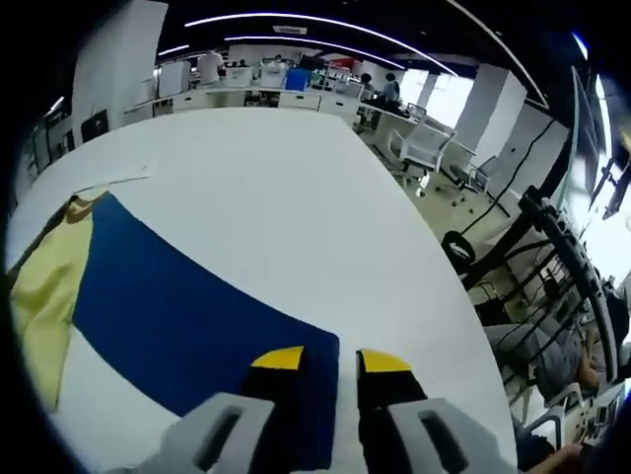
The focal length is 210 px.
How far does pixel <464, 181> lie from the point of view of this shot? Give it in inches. Depth: 88.6 inches.
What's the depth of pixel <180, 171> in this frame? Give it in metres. Depth: 0.257 metres.
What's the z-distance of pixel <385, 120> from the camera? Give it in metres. It's 2.142 metres away.
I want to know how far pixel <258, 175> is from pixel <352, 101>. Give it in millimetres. They're about 2031 millimetres apart.
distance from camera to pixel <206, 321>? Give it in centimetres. I'd estimate 12.1 centimetres.
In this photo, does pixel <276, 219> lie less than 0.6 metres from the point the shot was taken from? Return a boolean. true
